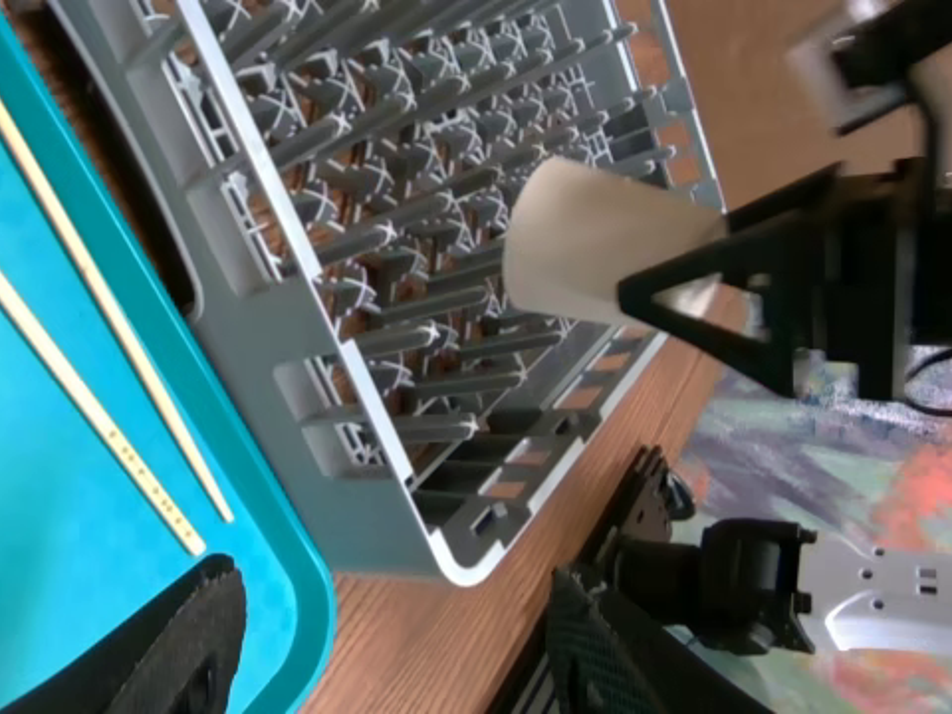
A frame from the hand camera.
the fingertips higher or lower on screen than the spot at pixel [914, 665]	higher
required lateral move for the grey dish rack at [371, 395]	left
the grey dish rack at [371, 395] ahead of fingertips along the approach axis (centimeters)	16.8
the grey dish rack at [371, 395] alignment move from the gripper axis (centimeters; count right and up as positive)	(-1.1, -6.2)
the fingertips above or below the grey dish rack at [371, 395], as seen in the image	below
